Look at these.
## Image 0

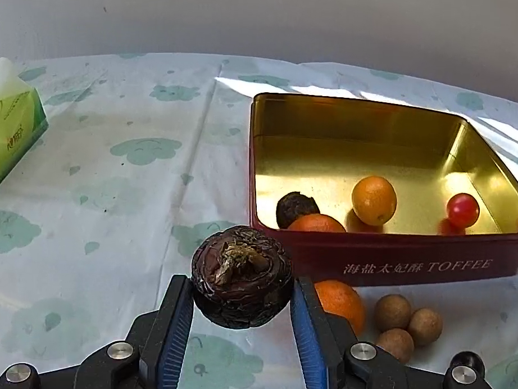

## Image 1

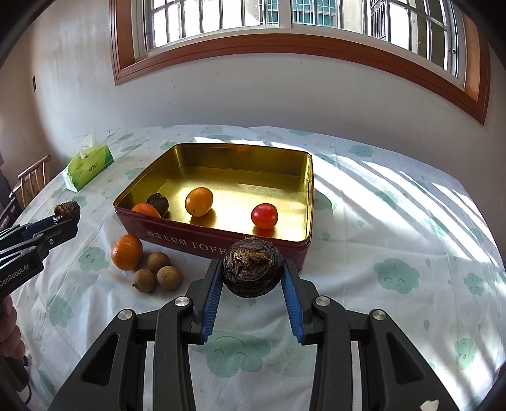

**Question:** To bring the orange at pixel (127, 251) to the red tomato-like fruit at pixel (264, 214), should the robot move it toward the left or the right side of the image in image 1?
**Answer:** right

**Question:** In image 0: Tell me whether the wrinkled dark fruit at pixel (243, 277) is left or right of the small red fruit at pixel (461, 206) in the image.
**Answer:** left

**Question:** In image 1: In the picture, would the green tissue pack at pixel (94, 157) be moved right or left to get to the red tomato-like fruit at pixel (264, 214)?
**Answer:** right

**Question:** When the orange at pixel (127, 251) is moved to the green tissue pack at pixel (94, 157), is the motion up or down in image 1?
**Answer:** up

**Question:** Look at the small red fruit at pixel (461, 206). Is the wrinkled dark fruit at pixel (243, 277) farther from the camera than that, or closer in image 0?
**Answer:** closer

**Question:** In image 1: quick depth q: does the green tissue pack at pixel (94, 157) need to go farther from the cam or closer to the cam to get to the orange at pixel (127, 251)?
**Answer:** closer

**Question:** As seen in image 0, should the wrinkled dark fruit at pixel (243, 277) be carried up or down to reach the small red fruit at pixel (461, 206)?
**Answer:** up

